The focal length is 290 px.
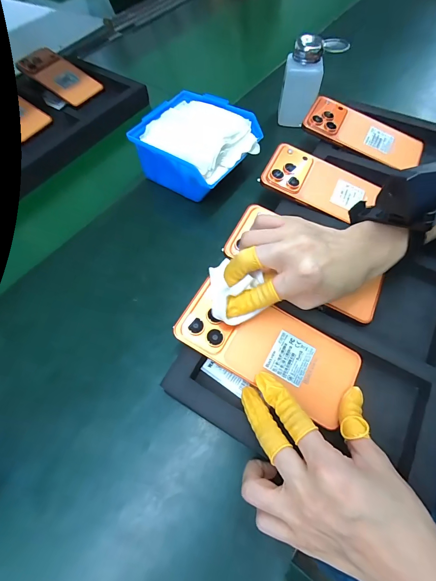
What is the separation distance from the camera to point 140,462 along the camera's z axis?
0.839 ft

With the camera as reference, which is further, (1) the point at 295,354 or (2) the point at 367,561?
(1) the point at 295,354

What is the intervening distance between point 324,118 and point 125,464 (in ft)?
1.529

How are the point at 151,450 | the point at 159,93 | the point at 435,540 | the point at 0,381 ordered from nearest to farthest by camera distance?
the point at 435,540 → the point at 151,450 → the point at 0,381 → the point at 159,93

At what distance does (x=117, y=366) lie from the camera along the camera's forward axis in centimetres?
29.6

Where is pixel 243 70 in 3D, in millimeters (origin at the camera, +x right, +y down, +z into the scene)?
(120, -1029, 1364)

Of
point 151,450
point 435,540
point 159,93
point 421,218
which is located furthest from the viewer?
point 159,93

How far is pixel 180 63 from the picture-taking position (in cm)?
121.9

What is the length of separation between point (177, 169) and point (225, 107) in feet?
0.370

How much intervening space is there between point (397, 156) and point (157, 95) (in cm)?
131.7

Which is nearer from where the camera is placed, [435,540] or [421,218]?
[435,540]

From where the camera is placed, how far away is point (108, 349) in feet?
1.000

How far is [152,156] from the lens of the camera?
1.210 feet

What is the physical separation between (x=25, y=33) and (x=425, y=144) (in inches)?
34.69

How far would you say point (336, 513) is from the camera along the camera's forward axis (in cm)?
18.0

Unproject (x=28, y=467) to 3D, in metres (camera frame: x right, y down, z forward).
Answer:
(-0.166, 0.155, 0.257)

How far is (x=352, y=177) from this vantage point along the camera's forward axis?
365mm

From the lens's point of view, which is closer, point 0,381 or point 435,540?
point 435,540

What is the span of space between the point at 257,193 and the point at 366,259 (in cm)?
19.8

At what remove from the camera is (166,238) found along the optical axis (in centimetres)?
36.3

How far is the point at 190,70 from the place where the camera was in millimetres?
1276

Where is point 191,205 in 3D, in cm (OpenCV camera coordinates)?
(-3.6, -11.4, 39.2)

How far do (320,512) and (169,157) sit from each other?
1.190 feet
